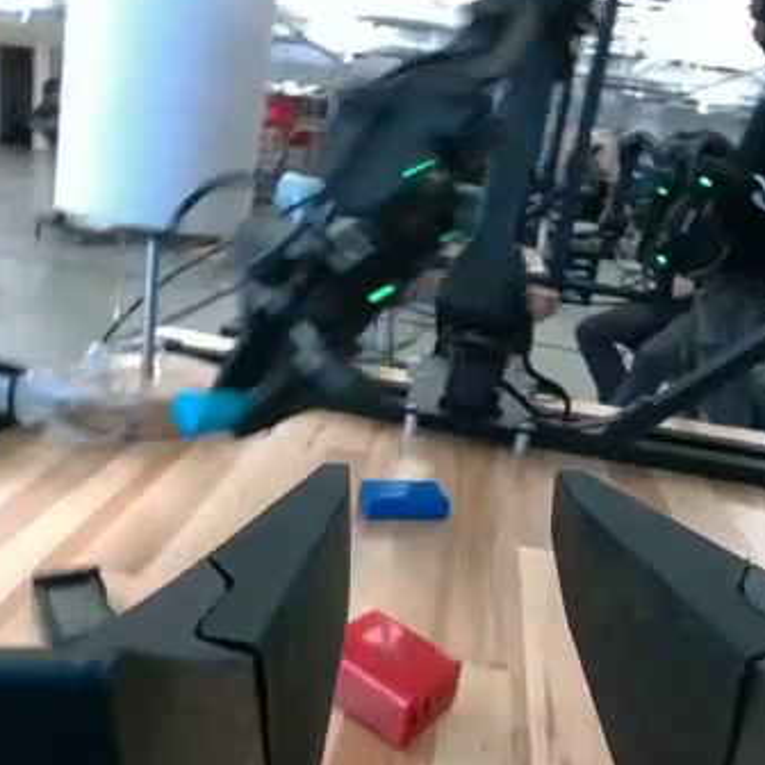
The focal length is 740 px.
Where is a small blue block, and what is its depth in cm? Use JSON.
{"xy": [392, 499], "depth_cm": 53.2}
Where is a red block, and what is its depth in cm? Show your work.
Pixel: (397, 681)
Endpoints: (360, 720), (419, 636)
Span in pixels = √((419 − 360)² + (720 − 636)²) = 103 px
Actual span ≈ 4.7 cm
Distance from the camera = focal length × actual span ÷ span in pixels = 740 × 4.7 ÷ 103 = 33.8 cm
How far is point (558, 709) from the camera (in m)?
0.362
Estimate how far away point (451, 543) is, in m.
0.509
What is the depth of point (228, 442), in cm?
61.9
